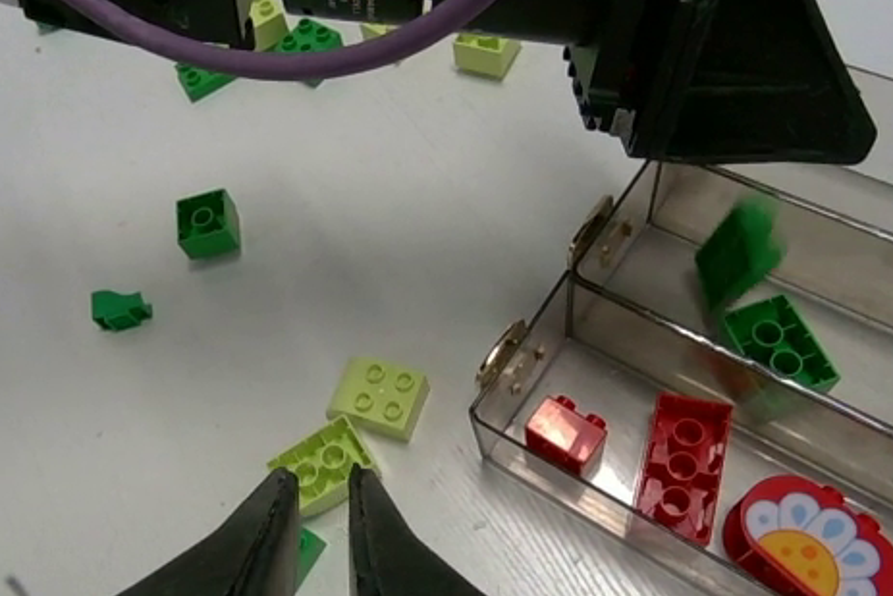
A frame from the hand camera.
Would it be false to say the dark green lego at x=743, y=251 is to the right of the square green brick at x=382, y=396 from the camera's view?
No.

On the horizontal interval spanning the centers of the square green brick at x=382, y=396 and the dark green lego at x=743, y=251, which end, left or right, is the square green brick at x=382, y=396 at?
Left.

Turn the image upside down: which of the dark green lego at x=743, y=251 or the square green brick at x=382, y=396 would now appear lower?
The dark green lego.

